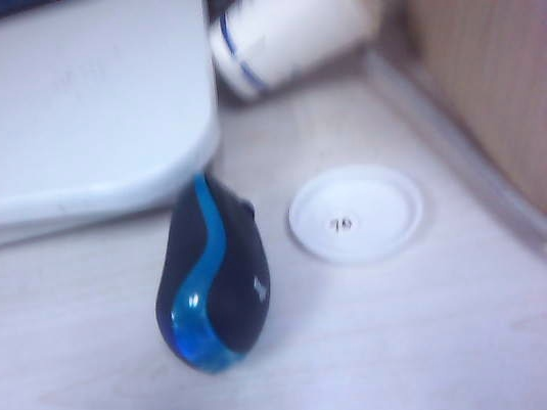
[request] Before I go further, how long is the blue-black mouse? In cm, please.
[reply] 8.2 centimeters
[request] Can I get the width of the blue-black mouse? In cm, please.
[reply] 4.7 centimeters
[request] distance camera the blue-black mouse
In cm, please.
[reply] 18.3 centimeters
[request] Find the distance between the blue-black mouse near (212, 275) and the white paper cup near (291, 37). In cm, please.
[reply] 18.3 centimeters
